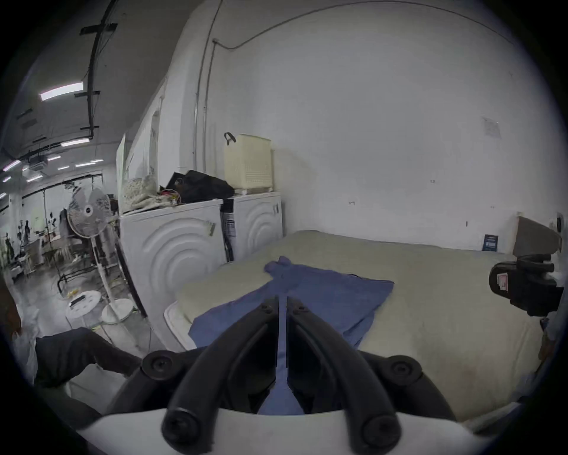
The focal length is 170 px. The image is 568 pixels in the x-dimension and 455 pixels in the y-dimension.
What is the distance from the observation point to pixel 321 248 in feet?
3.331

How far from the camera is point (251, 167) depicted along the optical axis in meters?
1.275

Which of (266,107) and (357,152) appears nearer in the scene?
(357,152)

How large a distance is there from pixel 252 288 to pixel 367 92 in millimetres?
1560

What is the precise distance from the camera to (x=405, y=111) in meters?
0.829

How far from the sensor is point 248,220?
3.642ft

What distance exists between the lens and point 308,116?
1.257m

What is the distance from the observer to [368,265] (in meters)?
0.743

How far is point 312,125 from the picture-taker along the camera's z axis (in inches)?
49.51

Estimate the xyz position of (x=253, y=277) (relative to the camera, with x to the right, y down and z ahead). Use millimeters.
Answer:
(-135, 216, 709)

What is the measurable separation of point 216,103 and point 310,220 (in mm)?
1787

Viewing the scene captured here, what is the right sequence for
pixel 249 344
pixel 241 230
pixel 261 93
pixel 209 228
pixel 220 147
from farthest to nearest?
1. pixel 220 147
2. pixel 261 93
3. pixel 241 230
4. pixel 209 228
5. pixel 249 344

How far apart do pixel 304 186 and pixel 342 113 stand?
720mm

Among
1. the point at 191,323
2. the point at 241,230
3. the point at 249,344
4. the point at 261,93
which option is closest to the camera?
the point at 249,344

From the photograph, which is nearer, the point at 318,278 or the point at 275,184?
the point at 318,278

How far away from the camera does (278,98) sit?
1.343m

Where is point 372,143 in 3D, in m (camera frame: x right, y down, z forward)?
(0.661, -0.634, 1.048)

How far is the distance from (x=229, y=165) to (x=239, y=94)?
1142mm

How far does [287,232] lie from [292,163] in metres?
0.660

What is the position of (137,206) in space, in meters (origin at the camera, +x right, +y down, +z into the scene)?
(-0.736, -0.107, 0.623)

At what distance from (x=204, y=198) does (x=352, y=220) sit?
107.6 centimetres

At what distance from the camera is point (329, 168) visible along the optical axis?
1.287m

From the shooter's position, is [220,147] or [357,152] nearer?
[357,152]
